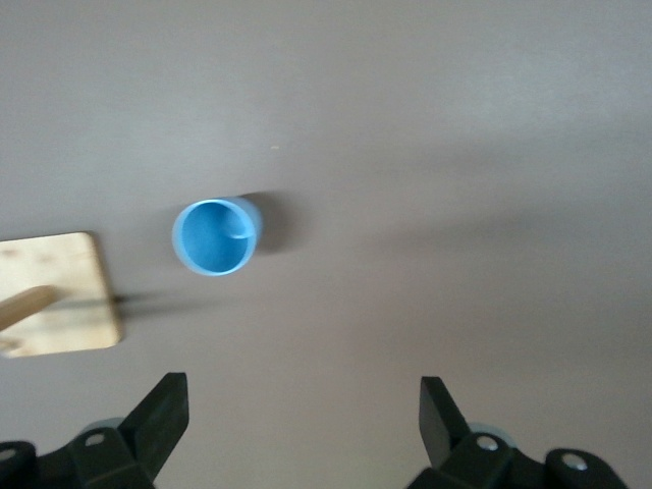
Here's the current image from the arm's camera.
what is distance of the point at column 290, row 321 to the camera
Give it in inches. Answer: 20.9 in.
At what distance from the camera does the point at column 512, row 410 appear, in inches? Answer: 22.0 in.
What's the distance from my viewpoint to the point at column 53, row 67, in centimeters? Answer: 45.6 cm.
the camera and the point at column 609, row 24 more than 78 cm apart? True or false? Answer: False.
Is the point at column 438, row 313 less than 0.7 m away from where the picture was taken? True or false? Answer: True.
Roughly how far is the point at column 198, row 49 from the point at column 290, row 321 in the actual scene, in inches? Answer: 13.8 in.
